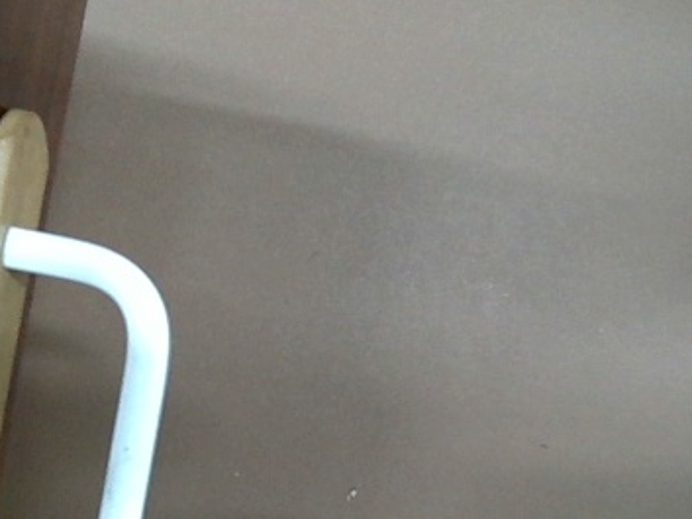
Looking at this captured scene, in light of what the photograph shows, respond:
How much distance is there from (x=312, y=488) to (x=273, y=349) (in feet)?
0.177

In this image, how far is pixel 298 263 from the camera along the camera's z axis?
28.5 cm

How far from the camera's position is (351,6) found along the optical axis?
29.7 centimetres

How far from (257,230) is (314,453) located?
0.086m

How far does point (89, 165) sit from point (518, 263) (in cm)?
16.4

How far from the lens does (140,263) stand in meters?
0.280

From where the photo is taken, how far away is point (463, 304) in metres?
0.289

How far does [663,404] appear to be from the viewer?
0.959 ft

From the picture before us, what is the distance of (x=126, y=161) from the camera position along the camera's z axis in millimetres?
283

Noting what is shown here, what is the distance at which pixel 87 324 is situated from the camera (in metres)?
0.275

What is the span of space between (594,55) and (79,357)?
227 millimetres

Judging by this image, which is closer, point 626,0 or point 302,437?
point 302,437

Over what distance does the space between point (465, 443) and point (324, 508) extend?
0.193 ft

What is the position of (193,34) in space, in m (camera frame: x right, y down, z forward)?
(-0.056, -0.082, 0.290)

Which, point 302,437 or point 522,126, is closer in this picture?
point 302,437

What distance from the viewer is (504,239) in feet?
0.962

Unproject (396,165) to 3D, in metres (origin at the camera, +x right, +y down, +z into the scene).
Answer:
(0.019, -0.035, 0.292)

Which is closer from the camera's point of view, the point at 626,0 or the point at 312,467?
the point at 312,467

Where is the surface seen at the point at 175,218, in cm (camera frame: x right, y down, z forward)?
(-6.3, -1.4, 28.3)

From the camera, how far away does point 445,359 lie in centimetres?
28.6

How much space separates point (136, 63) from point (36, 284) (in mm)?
89
